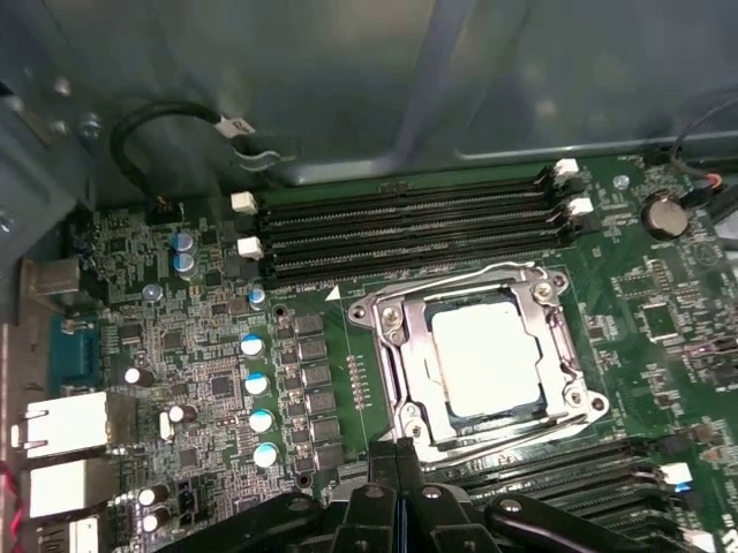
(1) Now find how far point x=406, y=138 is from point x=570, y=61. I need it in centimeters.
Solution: I'd say 6.7 centimeters.
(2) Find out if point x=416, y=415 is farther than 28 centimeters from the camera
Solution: No
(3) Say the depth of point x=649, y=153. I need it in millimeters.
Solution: 236 millimeters.
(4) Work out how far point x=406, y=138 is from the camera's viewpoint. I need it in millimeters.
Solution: About 195 millimeters from the camera.
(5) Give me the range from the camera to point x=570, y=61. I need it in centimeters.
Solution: 16.5 centimeters from the camera.
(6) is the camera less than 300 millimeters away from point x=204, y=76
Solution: Yes
